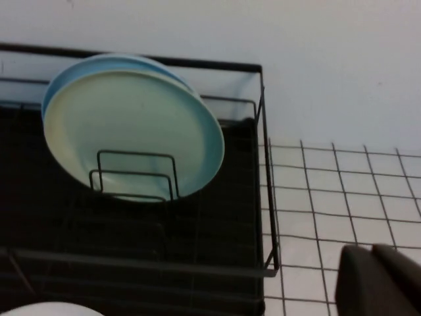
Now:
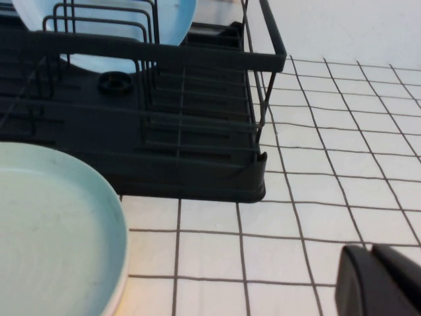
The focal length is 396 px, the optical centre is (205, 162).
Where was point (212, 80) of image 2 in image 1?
[225, 186]
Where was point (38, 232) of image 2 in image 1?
out of view
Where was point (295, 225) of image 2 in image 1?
out of view
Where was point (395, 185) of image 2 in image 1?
hidden
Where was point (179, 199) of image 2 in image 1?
out of view
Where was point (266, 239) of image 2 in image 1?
out of view
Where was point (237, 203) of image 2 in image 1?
out of view
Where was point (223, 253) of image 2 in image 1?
out of view
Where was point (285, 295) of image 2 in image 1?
out of view
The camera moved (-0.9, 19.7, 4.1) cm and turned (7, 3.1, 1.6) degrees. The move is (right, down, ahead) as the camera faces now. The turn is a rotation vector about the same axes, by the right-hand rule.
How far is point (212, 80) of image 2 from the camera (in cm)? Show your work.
Same point in image 1: (225, 186)
Lens distortion: small
With the camera's turn undone = (225, 186) rotated by (-7, -3.1, -1.6) degrees = (205, 235)
Parallax in y = 235 − 80 = 155 px
Pixels from centre = 235 − 162 = 73 px
Depth = (focal length × move down − pixels from centre × move ahead) / parallax = (396 × 19.7 − 73 × 4.1) / 155 = (7801.2 − 299.3) / 155 = 7501.9 / 155 = 48.4 cm
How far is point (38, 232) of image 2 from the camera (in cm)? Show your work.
Same point in image 1: out of view, so can't triangulate
Estimated depth ≈ 28.0 cm
